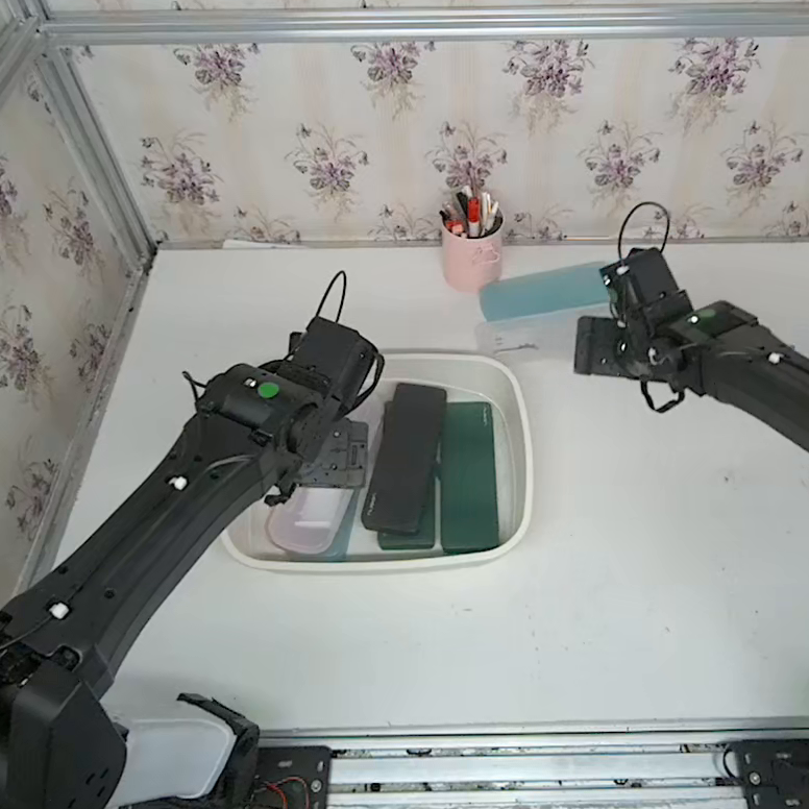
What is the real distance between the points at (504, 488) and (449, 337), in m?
0.267
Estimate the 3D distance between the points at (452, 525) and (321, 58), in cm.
63.8
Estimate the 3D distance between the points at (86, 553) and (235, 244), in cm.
84.7
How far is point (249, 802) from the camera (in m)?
0.723
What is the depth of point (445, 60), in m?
1.034
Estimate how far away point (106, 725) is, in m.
0.423
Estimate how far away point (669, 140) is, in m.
1.146
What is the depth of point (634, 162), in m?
1.176
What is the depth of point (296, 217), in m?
1.221
